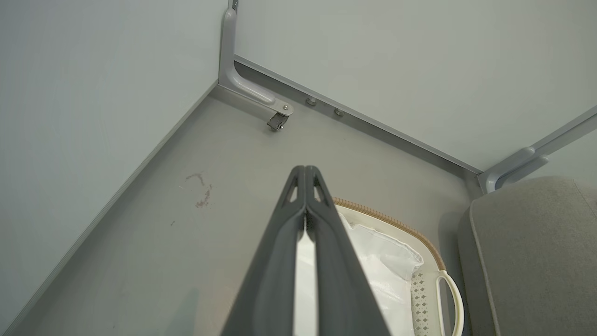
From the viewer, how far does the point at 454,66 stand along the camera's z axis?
558 mm

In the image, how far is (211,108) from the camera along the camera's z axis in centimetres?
62.3

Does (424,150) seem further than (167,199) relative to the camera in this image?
Yes

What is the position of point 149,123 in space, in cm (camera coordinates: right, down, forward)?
(-24.5, -5.8, 36.3)

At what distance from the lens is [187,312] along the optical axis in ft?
1.189

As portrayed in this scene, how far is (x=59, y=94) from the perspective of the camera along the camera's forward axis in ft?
0.646

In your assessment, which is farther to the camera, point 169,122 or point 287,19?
point 287,19

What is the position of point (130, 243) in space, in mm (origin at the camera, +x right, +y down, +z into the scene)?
(-299, 149, 389)

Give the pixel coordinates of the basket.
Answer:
(443,285)

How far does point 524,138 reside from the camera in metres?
0.656

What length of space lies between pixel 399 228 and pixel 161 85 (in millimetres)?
484

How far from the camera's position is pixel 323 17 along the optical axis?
539 mm

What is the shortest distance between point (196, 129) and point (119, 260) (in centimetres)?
32.1

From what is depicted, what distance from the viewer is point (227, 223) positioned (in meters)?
0.466

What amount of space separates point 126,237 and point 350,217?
0.408 m

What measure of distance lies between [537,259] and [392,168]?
399 millimetres

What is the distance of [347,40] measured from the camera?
56.6cm

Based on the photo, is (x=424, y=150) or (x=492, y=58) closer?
(x=492, y=58)
